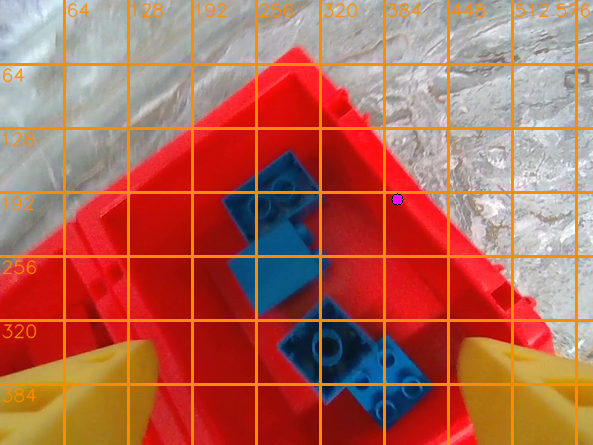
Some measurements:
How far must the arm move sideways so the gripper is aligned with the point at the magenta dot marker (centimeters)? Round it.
right 3 cm
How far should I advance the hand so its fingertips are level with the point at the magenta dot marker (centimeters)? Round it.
6 cm
